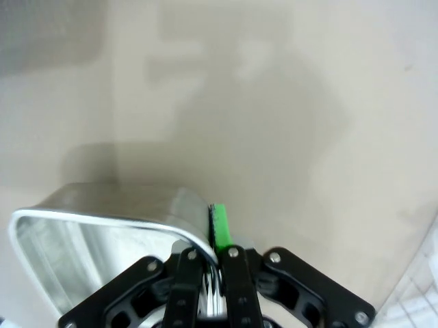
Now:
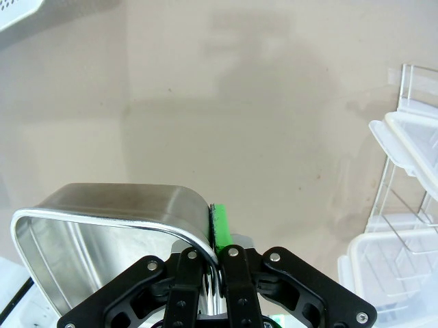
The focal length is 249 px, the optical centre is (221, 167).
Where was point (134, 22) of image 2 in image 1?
[107, 77]
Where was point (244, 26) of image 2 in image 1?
[295, 105]
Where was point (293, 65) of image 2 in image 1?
[353, 167]
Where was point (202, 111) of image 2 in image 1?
hidden
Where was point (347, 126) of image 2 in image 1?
[392, 233]
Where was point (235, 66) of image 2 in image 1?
[272, 168]
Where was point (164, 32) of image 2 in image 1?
[159, 102]
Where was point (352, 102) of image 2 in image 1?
[404, 207]
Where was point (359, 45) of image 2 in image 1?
[428, 137]
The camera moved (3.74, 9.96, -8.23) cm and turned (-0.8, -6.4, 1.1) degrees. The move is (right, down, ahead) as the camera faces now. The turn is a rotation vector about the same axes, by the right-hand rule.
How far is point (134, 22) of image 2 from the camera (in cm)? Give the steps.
Same point in image 1: (107, 77)
Lens distortion: too large to triangulate
Depth ~ 22.5 cm
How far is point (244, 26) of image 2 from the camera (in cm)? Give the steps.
Same point in image 1: (295, 105)
Lens distortion: too large to triangulate
Depth ~ 22.0 cm
